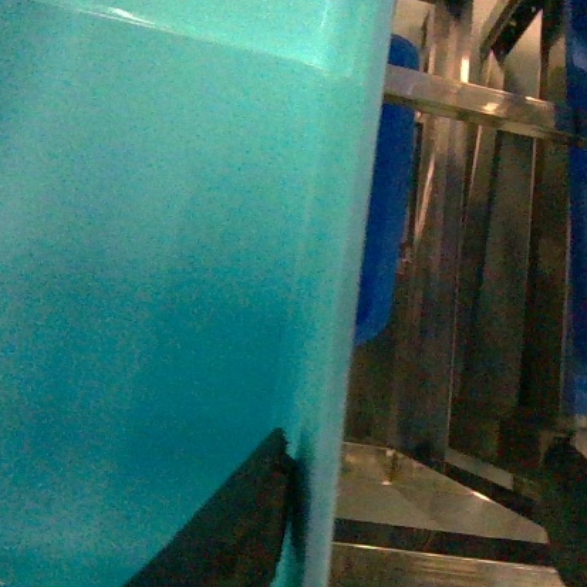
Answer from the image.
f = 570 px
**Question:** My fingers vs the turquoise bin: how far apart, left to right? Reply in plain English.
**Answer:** Something like 3.3 inches to the left.

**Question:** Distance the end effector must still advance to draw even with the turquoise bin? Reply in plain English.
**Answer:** It's 4.3 inches.

